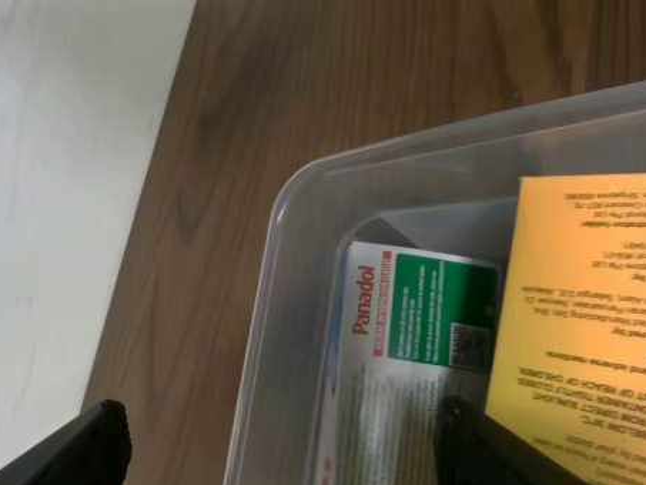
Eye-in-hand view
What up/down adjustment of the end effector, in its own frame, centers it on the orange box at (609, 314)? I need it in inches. Up: 0.9 in.
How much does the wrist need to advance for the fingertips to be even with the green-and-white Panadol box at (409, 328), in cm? Roughly 5.2 cm.
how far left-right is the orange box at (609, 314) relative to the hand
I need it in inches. Right: 2.7 in.
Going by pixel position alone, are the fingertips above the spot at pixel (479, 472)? Yes.
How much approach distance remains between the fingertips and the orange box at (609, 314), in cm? Roughly 0.7 cm.
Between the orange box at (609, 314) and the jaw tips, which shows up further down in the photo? The jaw tips.
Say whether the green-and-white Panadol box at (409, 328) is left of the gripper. No.
